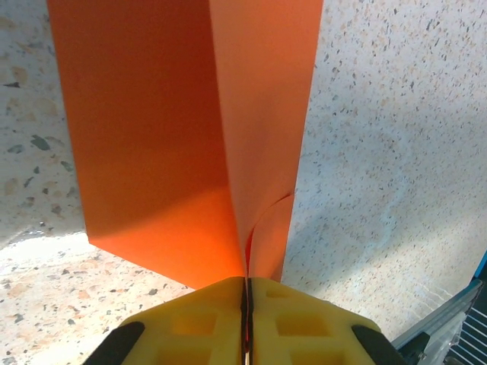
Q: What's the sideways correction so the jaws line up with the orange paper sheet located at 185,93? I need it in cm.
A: Centering the tool tip on the orange paper sheet located at 185,93 calls for a sideways translation of 2.0 cm to the left.
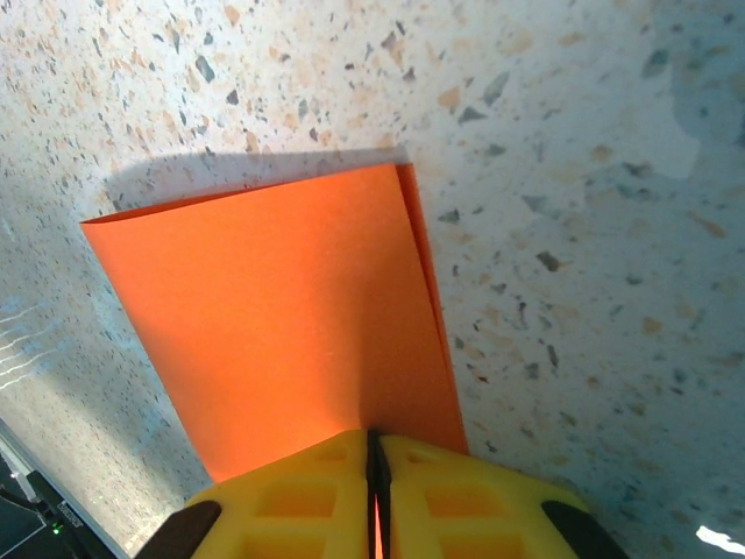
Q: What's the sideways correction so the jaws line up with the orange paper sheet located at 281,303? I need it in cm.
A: Centering the tool tip on the orange paper sheet located at 281,303 calls for a sideways translation of 1.9 cm to the left.
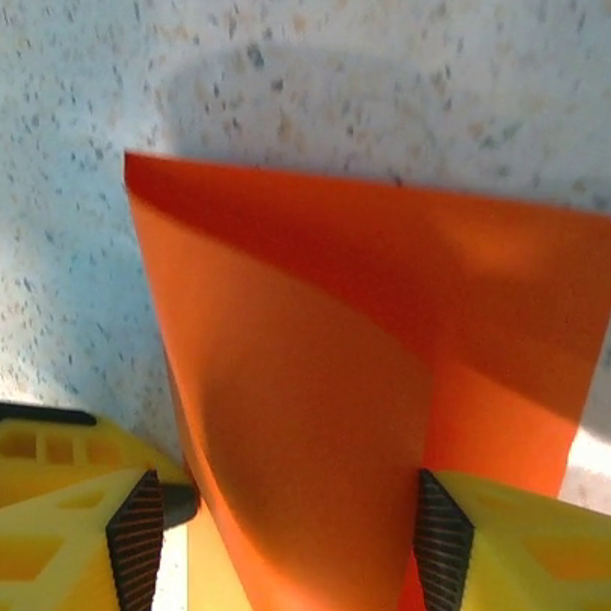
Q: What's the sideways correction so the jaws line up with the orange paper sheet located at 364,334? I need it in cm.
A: Centering the tool tip on the orange paper sheet located at 364,334 calls for a sideways translation of 1.5 cm to the right.
